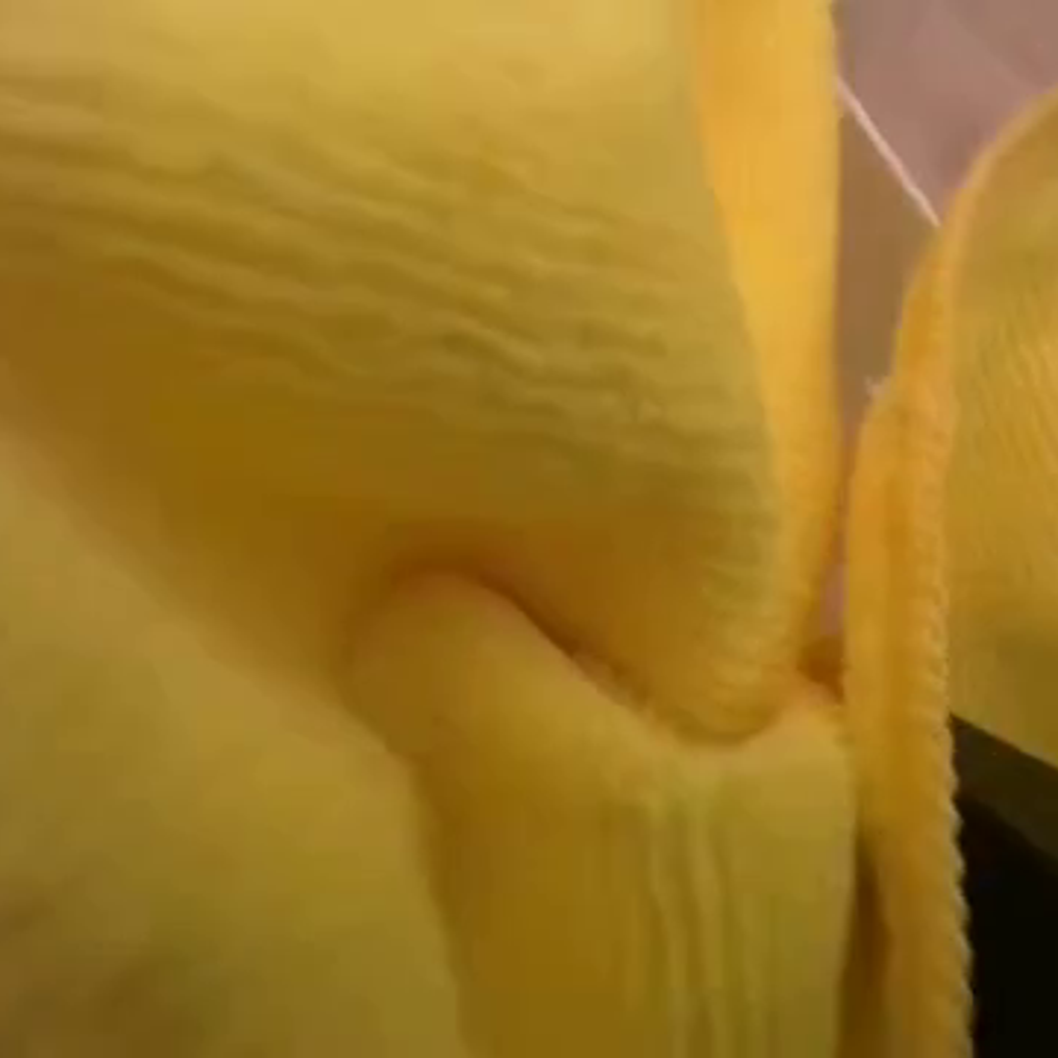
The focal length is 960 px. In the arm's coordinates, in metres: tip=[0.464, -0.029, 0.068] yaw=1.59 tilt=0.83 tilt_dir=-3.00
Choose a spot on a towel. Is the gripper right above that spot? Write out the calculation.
Towel: at (512, 589)
Where the gripper would land: (670, 697)
Error right in the image ≈ -0.010 m
Error up in the image ≈ -0.003 m
Image right, in the arm's axes = (cos(yaw), sin(yaw)) = (cos(1.59), sin(1.59)) = (-0.019, 1.000)
Image up, in the arm's axes = (-sin(yaw), cos(yaw)) = (-1.000, -0.019)
Move = error right × image right + error up × image up = -0.010 × (-0.019, 1.000) + (-0.003) × (-1.000, -0.019) = (0.003, -0.010) m
New position = tip + move = (0.464, -0.029) + (0.003, -0.010) = (0.467, -0.039) m
Length of the move = √(0.003² + (-0.010)²) = 0.010 m
Lined up (within 0.02 m)? 0.010 < 0.02, so yes
